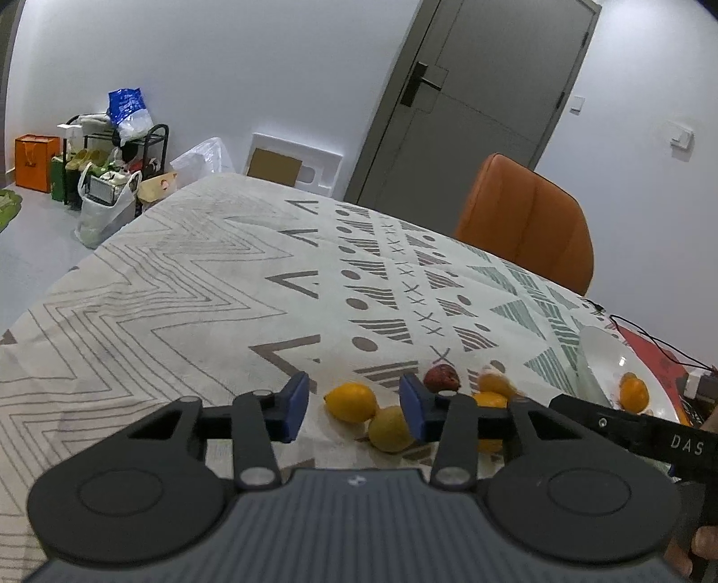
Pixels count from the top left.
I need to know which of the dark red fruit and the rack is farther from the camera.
The rack lies farther out.

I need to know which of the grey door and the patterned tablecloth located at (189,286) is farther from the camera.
The grey door lies farther out.

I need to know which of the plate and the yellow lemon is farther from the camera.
The plate lies farther out.

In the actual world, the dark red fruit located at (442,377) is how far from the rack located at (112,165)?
Roughly 1702 millimeters.

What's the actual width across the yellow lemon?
Roughly 26 millimeters.

